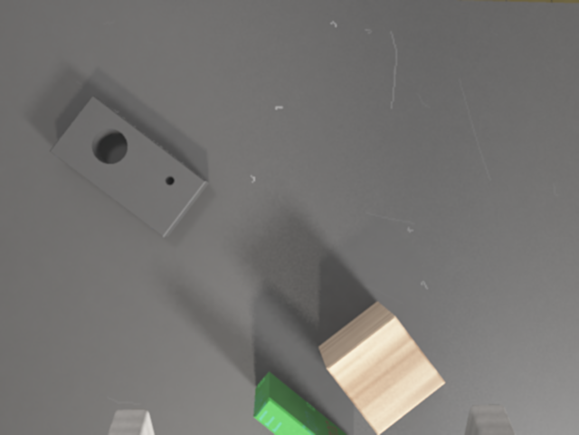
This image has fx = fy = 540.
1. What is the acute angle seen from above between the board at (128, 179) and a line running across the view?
Approximately 37 deg
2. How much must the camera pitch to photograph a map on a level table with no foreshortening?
Approximately 2 deg
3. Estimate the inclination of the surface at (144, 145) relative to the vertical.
Approximately 90 deg
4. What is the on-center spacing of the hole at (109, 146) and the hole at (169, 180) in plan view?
Approximately 1.2 in
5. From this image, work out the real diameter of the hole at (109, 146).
Approximately 0.6 in
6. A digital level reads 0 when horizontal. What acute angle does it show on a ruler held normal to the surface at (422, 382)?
Approximately 90 deg
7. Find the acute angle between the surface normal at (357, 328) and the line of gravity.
Approximately 90 deg
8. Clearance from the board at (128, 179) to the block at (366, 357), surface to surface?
Approximately 3.4 in
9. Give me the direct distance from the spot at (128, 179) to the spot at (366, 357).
Approximately 5.0 in
